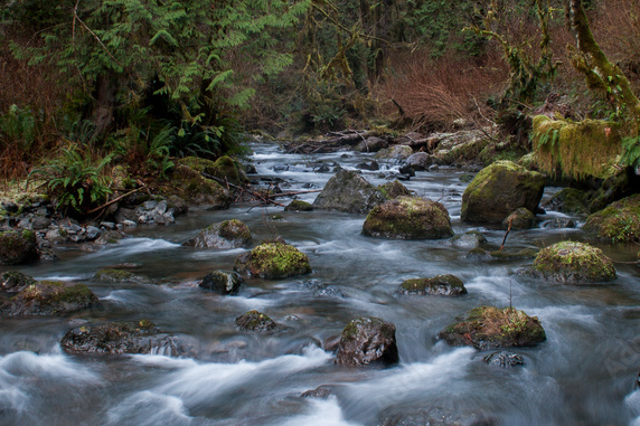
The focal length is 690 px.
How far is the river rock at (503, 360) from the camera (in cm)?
535.2
